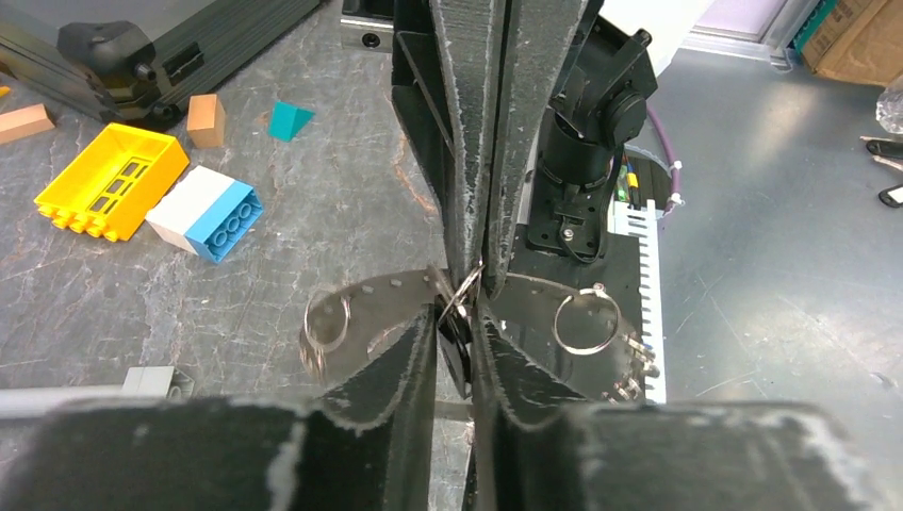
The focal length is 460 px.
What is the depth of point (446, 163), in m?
0.140
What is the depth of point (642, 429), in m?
0.033
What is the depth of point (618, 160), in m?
0.434
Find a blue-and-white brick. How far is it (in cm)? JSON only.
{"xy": [202, 212], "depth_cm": 36.8}
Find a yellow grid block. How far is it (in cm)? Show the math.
Position in the image: (107, 180)
Edge pixels: (70, 229), (165, 134)
Apparent size = sqrt((165 - 70)^2 + (229 - 134)^2) = 134 px
Physical size: about 10.9 cm
Depth = focal length * physical size / apparent size = 460 * 10.9 / 134 = 37.4 cm
